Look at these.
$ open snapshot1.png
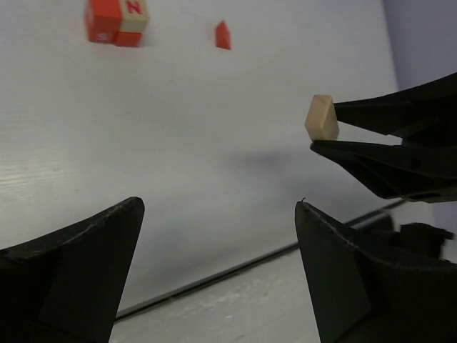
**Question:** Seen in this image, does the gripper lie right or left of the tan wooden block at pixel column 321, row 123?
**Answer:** Left

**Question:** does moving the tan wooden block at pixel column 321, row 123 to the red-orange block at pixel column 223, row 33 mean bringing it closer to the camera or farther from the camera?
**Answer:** Farther

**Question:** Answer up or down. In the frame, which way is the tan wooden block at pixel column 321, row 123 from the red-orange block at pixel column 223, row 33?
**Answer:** Down

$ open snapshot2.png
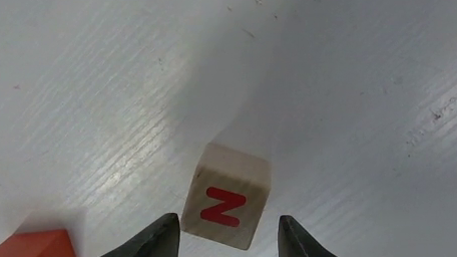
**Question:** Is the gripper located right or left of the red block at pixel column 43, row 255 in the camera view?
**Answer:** Right

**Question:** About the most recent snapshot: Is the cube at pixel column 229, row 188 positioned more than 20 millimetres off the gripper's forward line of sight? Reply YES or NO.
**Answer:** NO

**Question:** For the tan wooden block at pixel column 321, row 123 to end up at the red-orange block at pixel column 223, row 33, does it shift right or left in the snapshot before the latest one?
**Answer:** Left

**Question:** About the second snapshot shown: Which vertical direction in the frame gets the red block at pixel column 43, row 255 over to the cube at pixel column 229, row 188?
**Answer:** Up

